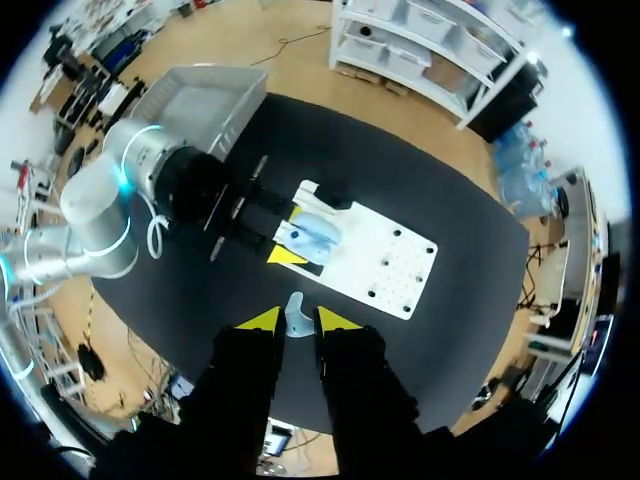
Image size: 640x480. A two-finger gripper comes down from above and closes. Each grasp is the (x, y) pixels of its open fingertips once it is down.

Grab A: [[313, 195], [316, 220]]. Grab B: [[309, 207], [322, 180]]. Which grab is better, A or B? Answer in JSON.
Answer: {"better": "B", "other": "blocked"}

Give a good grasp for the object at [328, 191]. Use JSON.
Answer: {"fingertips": [[325, 212], [337, 190]]}

